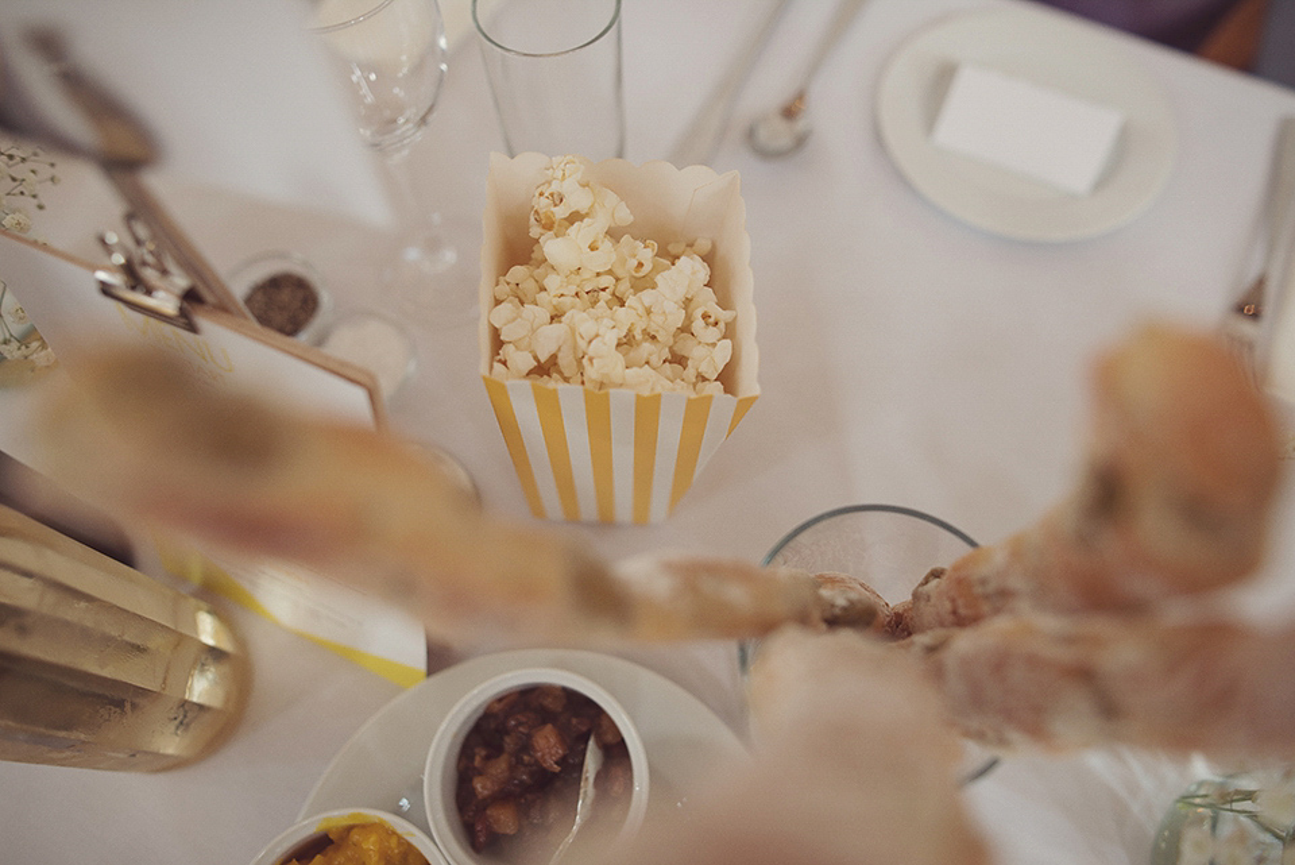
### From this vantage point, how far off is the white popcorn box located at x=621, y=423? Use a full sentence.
The estimated depth of the white popcorn box located at x=621, y=423 from the camera is 310 mm.

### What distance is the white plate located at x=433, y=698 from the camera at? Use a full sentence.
The white plate located at x=433, y=698 appears at a camera distance of 353 mm.

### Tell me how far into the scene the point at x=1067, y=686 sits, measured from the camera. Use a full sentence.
The estimated depth of the point at x=1067, y=686 from the camera is 186 mm.

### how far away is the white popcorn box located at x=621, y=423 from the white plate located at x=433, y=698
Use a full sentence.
The white popcorn box located at x=621, y=423 lies at a distance from the white plate located at x=433, y=698 of about 139 mm.

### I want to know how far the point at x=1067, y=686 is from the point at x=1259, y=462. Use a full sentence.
The 3D distance between the point at x=1067, y=686 and the point at x=1259, y=462 comes to 59 mm.

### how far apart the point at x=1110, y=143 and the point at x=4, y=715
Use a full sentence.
Measured point to point, the point at x=1110, y=143 and the point at x=4, y=715 are 522 mm apart.

